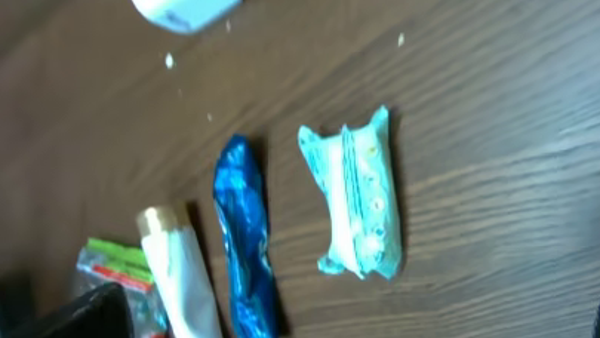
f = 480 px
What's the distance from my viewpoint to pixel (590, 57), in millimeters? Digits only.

273

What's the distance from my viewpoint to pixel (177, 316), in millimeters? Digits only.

461

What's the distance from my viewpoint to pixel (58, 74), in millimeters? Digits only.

663

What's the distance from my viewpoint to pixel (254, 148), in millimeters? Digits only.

452

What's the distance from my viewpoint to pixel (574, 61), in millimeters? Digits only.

279

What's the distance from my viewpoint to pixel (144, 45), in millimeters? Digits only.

548

